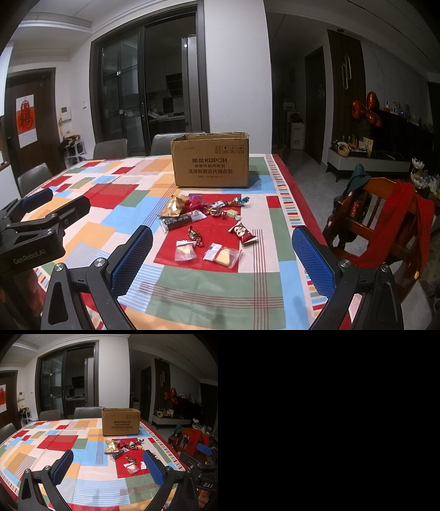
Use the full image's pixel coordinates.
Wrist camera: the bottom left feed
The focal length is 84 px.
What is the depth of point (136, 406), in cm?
359.5
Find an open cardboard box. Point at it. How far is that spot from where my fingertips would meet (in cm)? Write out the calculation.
Where the fingertips would meet: at (108, 448), depth ~ 13.1 cm
Open cardboard box: at (121, 422), depth ~ 49.0 cm
Ahead = object depth - fingertip depth = 49.0 - 13.1 = 35.9 cm
Right of the fingertips ~ 7.7 cm
Down from the fingertips ~ -6.2 cm
Straight-line distance = sqrt(ahead**2 + right**2 + down**2) = sqrt(35.9**2 + 7.7**2 + (-6.2)**2) = 37.2 cm
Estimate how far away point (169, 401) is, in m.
2.161
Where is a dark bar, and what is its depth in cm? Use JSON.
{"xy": [119, 453], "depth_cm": 35.2}
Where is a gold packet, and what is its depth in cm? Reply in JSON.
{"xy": [111, 447], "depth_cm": 37.4}
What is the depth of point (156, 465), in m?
0.072
